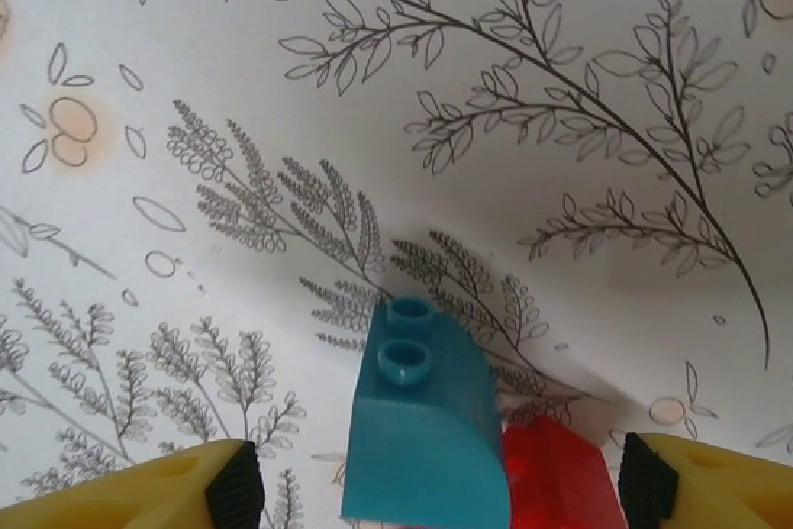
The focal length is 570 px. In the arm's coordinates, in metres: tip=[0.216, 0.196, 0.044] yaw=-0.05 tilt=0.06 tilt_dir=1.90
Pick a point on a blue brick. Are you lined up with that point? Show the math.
Blue brick: pixel (424, 464)
Going straight down, the gripper lands at: (440, 449)
Gap right in the image ≈ -0.003 m
Gap up in the image ≈ -0.003 m
Image right, in the arm's axes = (cos(yaw), sin(yaw)) = (cos(-0.05), sin(-0.05)) = (0.999, -0.050)
Image up, in the arm's axes = (-sin(yaw), cos(yaw)) = (0.050, 0.999)
Move = gap right * image right + gap up * image up = -0.003 * (0.999, -0.050) + (-0.003) * (0.050, 0.999) = (-0.003, -0.003) m
New position = tip + move = (0.216, 0.196) + (-0.003, -0.003) = (0.213, 0.193) m
Distance to move = sqrt((-0.003)^2 + (-0.003)^2) = 0.004 m
Lined up (within 0.02 m)? 0.004 < 0.02, so yes
